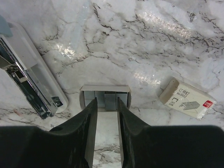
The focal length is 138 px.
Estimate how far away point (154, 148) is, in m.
0.03
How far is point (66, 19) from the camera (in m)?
0.13
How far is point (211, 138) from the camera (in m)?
0.03
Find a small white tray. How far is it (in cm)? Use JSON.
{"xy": [105, 88], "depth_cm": 15.6}
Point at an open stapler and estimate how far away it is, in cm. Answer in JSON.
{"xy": [32, 78], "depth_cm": 13.1}
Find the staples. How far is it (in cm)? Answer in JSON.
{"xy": [105, 98], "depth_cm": 15.6}
